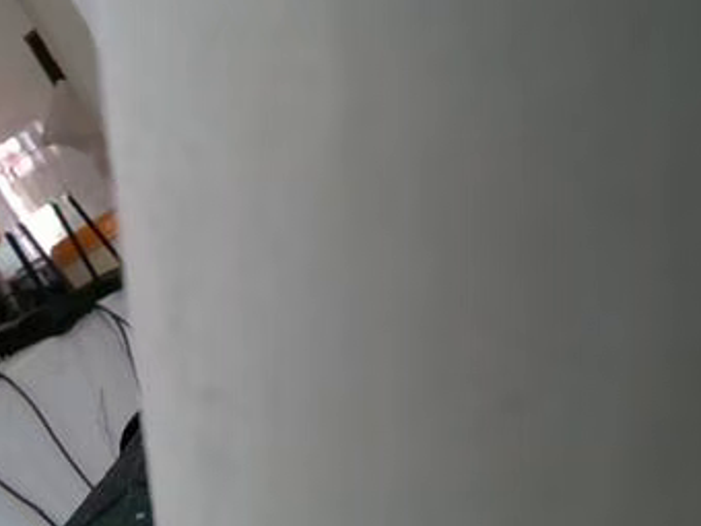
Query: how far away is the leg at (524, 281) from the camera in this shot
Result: About 50 mm
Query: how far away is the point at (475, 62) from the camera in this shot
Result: About 47 mm
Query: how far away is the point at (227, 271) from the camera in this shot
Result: About 54 mm
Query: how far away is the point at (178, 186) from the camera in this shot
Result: About 54 mm
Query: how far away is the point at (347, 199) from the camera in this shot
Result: About 50 mm
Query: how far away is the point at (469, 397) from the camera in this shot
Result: About 52 mm
